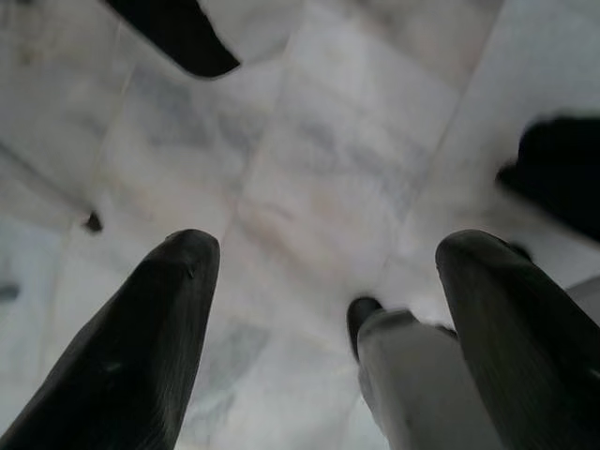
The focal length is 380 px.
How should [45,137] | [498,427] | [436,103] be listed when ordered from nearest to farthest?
[498,427] < [436,103] < [45,137]

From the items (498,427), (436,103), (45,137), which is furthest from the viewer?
(45,137)

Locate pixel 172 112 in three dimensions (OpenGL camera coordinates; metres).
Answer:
(-0.234, 0.205, -0.675)

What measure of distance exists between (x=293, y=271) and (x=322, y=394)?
216 millimetres

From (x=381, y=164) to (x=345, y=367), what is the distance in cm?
35.1

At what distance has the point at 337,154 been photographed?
2.141ft

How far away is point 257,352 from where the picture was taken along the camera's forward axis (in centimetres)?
66.1

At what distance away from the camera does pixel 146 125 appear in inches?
26.82

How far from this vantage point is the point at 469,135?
0.636 metres

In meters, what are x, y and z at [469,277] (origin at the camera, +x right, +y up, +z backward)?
(0.037, -0.011, -0.086)

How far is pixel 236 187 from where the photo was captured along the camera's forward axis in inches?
26.20

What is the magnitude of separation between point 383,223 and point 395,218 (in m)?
0.020

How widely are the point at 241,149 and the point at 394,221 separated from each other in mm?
291

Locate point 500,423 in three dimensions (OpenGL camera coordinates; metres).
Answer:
(0.038, -0.038, -0.074)

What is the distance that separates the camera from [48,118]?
0.736 m

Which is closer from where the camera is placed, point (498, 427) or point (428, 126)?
point (498, 427)

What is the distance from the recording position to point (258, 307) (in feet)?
2.168

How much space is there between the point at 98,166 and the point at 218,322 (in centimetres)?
36.0

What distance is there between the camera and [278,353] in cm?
65.9

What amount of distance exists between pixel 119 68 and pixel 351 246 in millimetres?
533

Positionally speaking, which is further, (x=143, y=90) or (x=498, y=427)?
(x=143, y=90)

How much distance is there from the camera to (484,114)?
635 millimetres

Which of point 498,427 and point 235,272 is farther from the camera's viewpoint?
point 235,272
